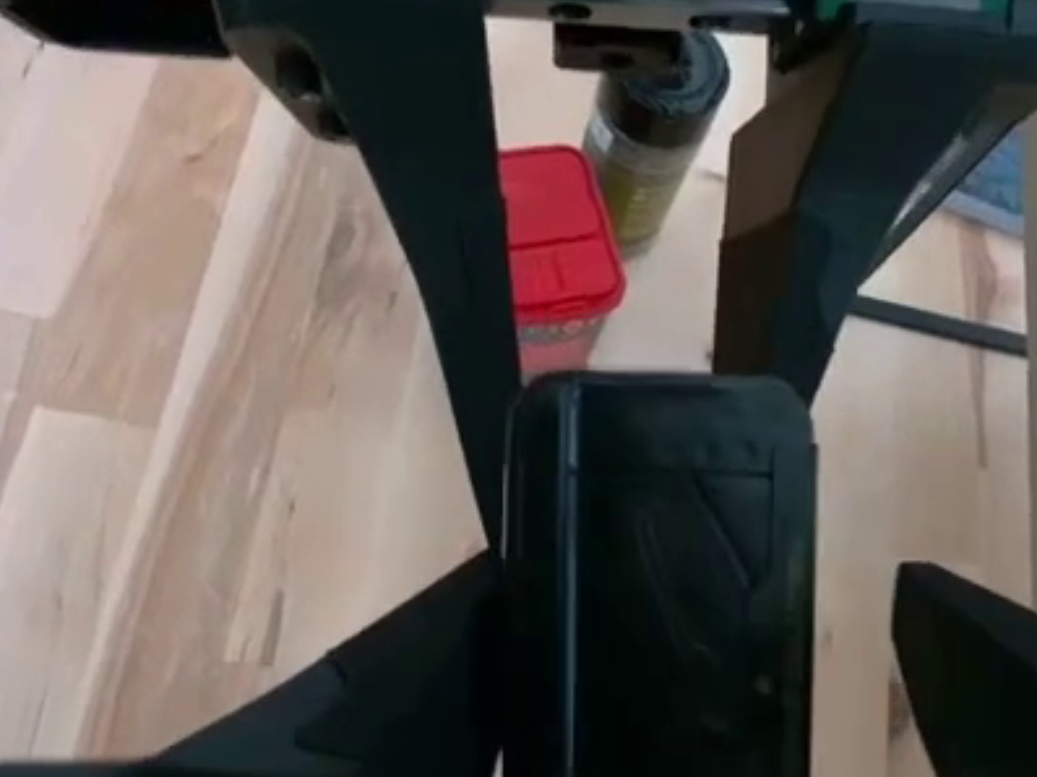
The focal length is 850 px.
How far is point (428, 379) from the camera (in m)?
0.353
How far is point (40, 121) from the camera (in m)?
0.345
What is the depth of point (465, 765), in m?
0.083
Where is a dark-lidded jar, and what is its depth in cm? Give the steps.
Position in the image: (655, 92)
Edges: (595, 108), (695, 158)
Size in the image = √((695 − 595)² + (158 − 108)²) = 112 px
Real size ≈ 4.1 cm
Distance = focal length × real size / size in the image = 850 × 4.1 / 112 = 31.1 cm
